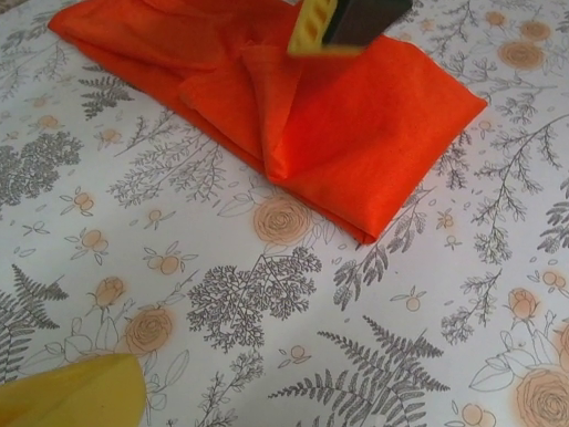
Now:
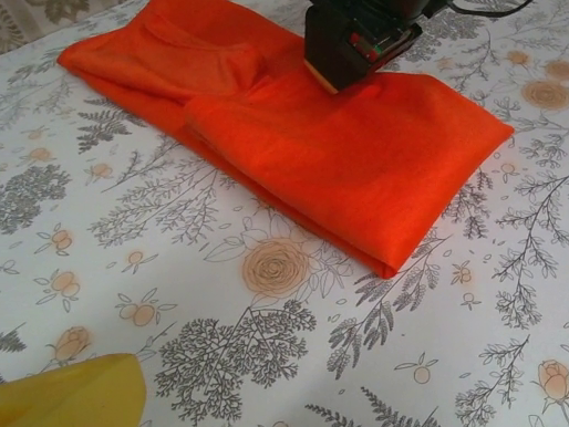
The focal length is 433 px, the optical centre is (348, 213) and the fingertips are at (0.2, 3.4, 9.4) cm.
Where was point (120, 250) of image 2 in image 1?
[139, 209]
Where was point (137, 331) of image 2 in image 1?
[166, 278]
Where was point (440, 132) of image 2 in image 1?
[421, 105]
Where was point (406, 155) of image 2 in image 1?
[390, 129]
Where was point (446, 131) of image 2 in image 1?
[427, 104]
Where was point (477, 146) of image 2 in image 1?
[454, 119]
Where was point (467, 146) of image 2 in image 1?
[445, 120]
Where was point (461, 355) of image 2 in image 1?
[445, 287]
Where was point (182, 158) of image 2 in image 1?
[185, 123]
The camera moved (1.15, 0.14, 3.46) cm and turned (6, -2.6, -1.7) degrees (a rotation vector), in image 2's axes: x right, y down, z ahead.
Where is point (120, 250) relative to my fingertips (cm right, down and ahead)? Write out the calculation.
Match in image 1: (139, 209)
Lens distortion: small
Without the rotation = (139, 209) rotated by (-6, 2.6, 1.7) degrees = (162, 248)
Parallax in x = 162 − 120 = 42 px
Pixels from centre = 162 − 348 = -186 px
Depth = (focal length × move right − pixels from centre × move ahead) ÷ parallax = (433 × 1.15 − (-186) × 3.46) ÷ 42 = (497.95 − (-643.56)) ÷ 42 = 1141.51 ÷ 42 = 27.2 cm
Right of the camera ≈ -14.5 cm
Down from the camera ≈ 2.4 cm
From the fingertips = (right, down, depth) − fingertips = (-14.5, 2.4, 27.2) − (0.2, 3.4, 9.4) = (-14.7, -1.0, 17.8) cm
If I closed now, would that point be between the fingertips? no
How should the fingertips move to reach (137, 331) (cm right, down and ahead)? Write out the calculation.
Match in image 1: (166, 278)
Lens distortion: small
Without the rotation = (166, 278) rotated by (-6, 2.6, 1.7) degrees = (183, 318)
Parallax in x = 183 − 137 = 46 px
Pixels from centre = 183 − 348 = -165 px
Depth = (focal length × move right − pixels from centre × move ahead) ÷ parallax = (433 × 1.15 − (-165) × 3.46) ÷ 46 = (497.95 − (-570.9)) ÷ 46 = 1068.85 ÷ 46 = 23.2 cm
Right of the camera = (x − centre x) × depth ÷ focal length = (137 − 348) × 23.2 ÷ 433 = -11.3 cm
Down from the camera = (y − centre y) × depth ÷ focal length = (331 − 213) × 23.2 ÷ 433 = 6.3 cm
From the fingertips = (right, down, depth) − fingertips = (-11.3, 6.3, 23.2) − (0.2, 3.4, 9.4) = (-11.5, 2.9, 13.8) cm
If I closed now, would that point be between the fingertips? no
